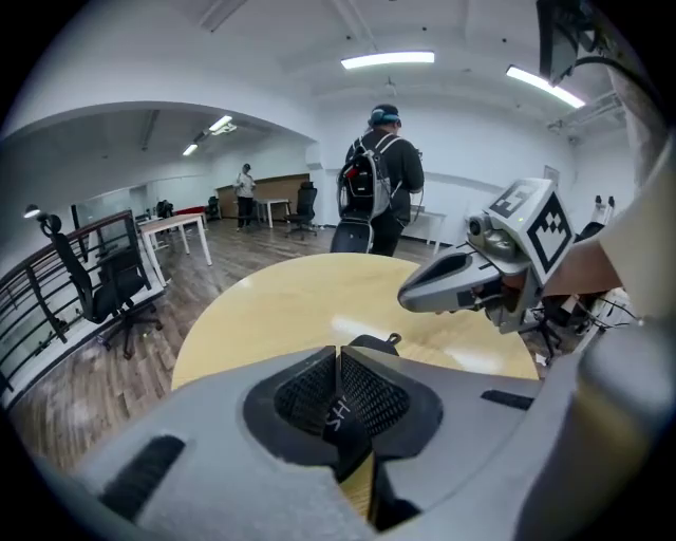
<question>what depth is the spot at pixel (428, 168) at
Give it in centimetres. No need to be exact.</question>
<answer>I'd say 265 cm.</answer>
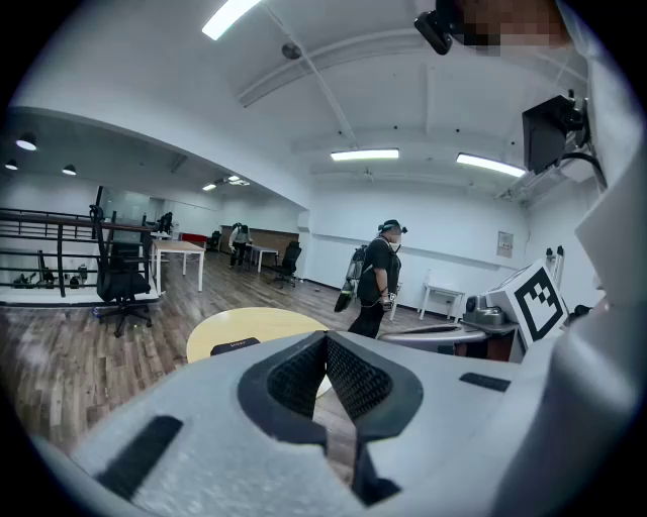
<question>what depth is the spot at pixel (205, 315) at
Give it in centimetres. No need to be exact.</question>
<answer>I'd say 166 cm.</answer>
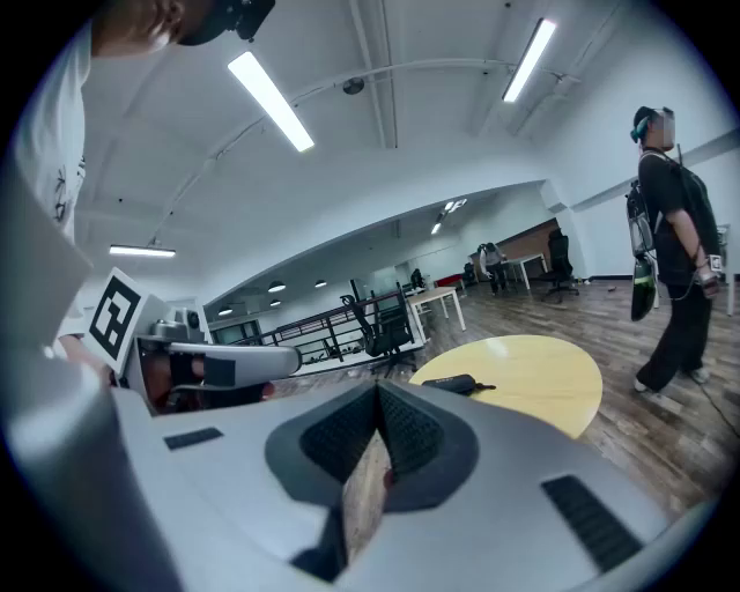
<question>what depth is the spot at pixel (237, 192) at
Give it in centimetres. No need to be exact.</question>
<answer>I'd say 257 cm.</answer>
